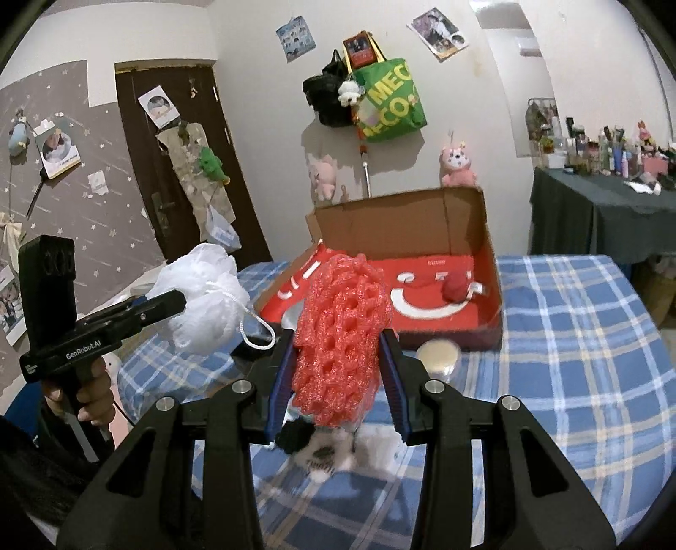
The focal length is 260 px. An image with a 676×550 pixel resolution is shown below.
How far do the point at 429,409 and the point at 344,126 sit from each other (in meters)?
1.488

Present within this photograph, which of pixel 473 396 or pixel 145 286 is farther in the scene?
pixel 145 286

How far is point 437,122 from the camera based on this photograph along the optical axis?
108.4 centimetres

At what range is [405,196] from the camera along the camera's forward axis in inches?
18.54

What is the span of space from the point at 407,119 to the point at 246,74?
1.183 metres

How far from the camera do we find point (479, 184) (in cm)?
114.5

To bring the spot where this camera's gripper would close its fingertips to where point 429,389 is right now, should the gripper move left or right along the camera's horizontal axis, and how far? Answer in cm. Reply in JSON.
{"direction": "right", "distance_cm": 2.9}

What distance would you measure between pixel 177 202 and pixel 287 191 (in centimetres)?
72.6

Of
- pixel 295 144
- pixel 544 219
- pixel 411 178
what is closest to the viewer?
pixel 544 219

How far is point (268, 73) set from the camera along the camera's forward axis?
127.3 centimetres

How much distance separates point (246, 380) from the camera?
0.255 ft

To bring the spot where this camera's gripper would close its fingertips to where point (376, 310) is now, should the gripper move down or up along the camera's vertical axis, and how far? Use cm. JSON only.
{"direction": "up", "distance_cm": 1.9}

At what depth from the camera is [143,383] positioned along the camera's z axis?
36.4 centimetres

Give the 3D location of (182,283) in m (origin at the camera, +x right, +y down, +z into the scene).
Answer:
(-0.121, 0.011, 0.181)

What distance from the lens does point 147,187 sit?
109.8 cm

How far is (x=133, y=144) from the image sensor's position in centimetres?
97.9

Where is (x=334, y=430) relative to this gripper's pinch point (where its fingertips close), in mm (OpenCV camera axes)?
(-2, 121, 92)

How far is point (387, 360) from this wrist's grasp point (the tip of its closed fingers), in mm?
38

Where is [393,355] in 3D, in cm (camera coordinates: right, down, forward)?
(2.2, 3.3, 9.5)

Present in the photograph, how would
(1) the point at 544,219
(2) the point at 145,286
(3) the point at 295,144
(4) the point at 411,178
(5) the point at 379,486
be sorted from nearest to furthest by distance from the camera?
(5) the point at 379,486
(1) the point at 544,219
(2) the point at 145,286
(4) the point at 411,178
(3) the point at 295,144

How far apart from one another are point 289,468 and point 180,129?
174.8cm

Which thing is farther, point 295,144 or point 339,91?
point 295,144

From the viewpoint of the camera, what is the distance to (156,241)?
1.146m

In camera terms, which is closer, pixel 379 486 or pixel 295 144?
pixel 379 486

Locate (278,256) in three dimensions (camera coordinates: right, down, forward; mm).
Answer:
(-444, -103, 1995)

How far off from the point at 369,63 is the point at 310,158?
2.260 ft

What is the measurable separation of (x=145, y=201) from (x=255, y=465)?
142.0 cm
